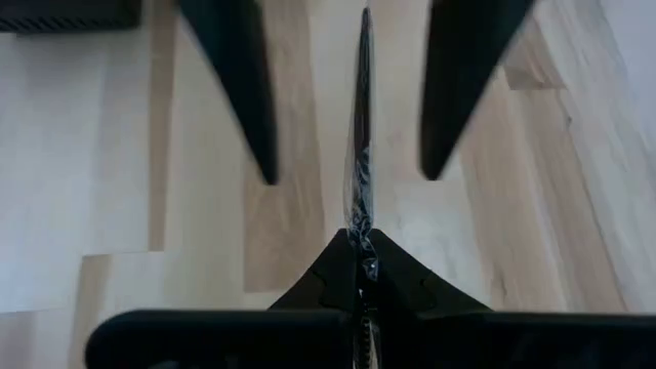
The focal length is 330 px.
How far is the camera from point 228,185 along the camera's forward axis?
0.195 metres

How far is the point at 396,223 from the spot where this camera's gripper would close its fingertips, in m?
0.089

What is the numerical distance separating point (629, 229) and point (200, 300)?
0.254 m

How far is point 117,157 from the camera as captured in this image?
197 mm

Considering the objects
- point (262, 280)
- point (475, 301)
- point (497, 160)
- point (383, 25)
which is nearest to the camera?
point (475, 301)

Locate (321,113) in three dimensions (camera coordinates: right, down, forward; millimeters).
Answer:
(-5, -47, 212)

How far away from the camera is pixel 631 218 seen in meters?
0.201

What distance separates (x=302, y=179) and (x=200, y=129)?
7.1 cm

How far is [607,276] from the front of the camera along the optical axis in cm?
19.0

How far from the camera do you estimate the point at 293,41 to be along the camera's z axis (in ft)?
0.742

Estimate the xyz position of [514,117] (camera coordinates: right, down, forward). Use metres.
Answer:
(0.121, -0.046, 0.217)

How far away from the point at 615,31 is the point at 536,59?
6.9cm

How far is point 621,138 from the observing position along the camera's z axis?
216mm

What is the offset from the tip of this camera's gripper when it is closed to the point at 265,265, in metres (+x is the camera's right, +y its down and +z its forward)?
(-0.045, 0.025, 0.074)

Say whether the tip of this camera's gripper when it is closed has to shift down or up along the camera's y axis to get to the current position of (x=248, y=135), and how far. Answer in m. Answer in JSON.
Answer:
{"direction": "up", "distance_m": 0.033}

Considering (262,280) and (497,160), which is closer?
(262,280)

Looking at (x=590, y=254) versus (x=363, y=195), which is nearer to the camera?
(x=363, y=195)

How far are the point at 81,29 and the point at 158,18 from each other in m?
0.048

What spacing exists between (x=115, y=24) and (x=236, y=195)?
142 mm

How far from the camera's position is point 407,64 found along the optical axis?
0.225 metres

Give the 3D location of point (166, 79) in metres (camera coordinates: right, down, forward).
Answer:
(-0.105, -0.069, 0.214)

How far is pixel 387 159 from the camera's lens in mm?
205

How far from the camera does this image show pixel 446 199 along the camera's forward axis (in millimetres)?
199

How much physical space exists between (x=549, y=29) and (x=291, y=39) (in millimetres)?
187

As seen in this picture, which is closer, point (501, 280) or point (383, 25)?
point (501, 280)

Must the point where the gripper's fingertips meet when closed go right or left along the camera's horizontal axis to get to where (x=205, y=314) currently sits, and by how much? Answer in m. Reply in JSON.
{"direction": "left", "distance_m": 0.024}

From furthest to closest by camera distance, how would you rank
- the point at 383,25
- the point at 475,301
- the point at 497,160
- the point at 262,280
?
1. the point at 383,25
2. the point at 497,160
3. the point at 262,280
4. the point at 475,301
